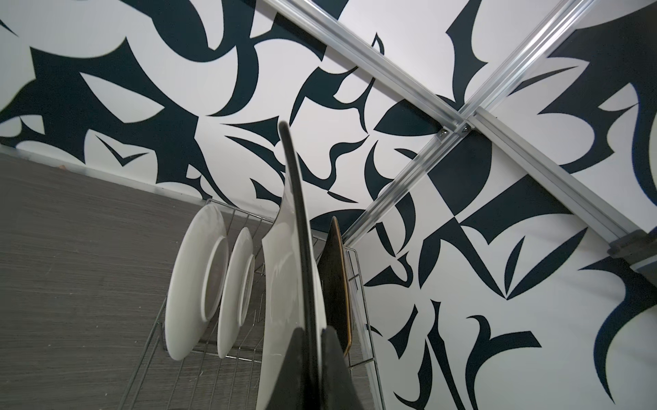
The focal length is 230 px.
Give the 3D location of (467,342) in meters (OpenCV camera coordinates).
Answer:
(0.266, 0.219, 0.397)

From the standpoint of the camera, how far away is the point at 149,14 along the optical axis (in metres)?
0.33

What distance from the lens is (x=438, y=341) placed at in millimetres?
439

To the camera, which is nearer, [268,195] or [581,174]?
[581,174]

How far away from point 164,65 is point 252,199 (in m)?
0.30

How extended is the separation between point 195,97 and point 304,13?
23.0 centimetres

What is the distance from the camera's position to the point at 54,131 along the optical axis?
1.366ft

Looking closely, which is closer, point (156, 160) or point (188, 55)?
point (188, 55)

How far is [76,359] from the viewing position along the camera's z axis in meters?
0.29

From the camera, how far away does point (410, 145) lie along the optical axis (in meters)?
0.54

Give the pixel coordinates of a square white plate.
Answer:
(287, 270)

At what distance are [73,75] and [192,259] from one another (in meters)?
0.37

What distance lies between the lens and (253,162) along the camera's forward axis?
522 mm

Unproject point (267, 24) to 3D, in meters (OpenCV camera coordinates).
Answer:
(-0.072, -0.266, 0.355)

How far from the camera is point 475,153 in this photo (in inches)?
18.40

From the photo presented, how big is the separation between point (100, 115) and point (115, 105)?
0.121 feet

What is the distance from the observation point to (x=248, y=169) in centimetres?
53.3

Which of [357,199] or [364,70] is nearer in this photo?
[364,70]
